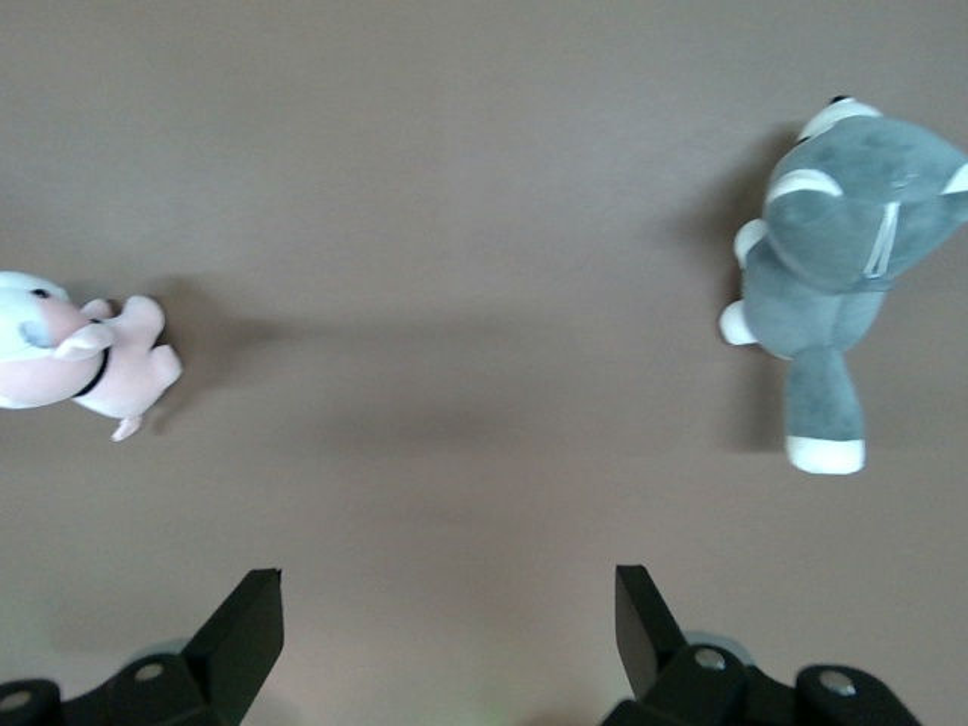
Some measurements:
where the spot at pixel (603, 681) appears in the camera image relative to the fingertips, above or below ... below
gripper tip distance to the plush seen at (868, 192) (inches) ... 14
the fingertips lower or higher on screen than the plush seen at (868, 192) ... lower
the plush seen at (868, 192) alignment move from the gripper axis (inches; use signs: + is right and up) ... 10, 6
